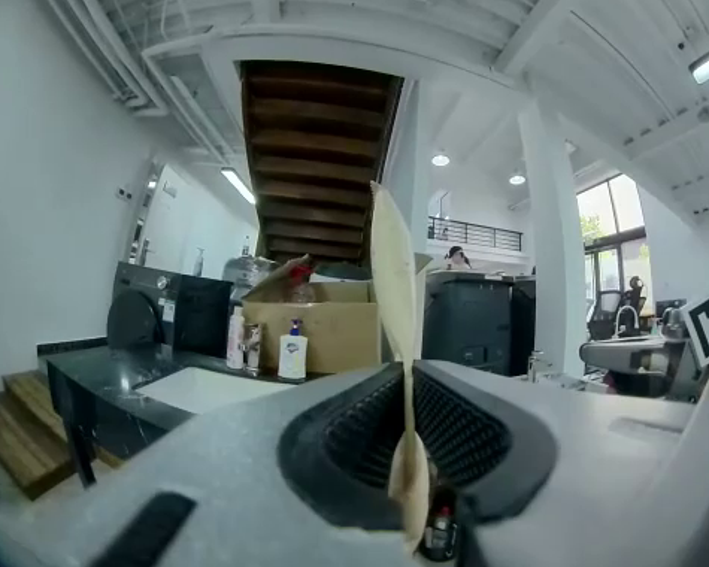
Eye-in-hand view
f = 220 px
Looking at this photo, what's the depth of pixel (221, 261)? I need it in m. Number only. 3.53
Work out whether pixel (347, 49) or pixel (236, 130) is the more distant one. pixel (236, 130)
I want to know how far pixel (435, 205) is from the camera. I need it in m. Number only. 6.34
